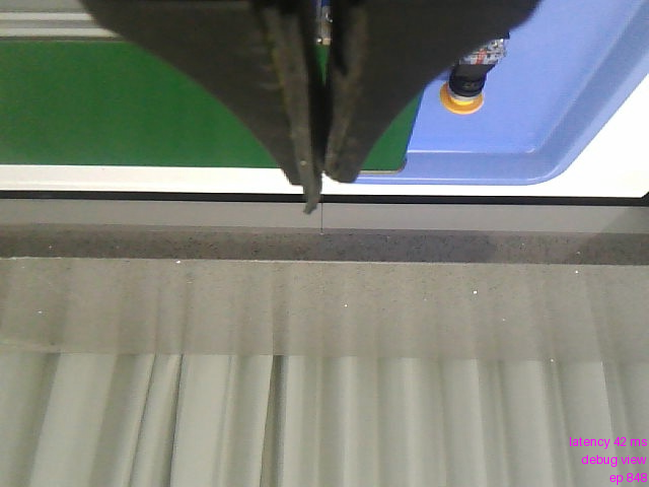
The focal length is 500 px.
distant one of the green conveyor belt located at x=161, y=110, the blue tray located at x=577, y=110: The blue tray.
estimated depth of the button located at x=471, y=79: 412 mm.
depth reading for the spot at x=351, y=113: 85 mm.
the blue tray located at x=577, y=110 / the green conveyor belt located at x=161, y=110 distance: 378 mm.
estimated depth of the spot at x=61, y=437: 1140 mm.
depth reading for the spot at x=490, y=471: 1113 mm.
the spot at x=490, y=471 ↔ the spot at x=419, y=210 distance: 741 mm.
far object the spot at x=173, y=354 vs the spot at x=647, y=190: The spot at x=173, y=354.
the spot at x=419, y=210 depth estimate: 654 mm.
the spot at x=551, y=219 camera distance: 647 mm.
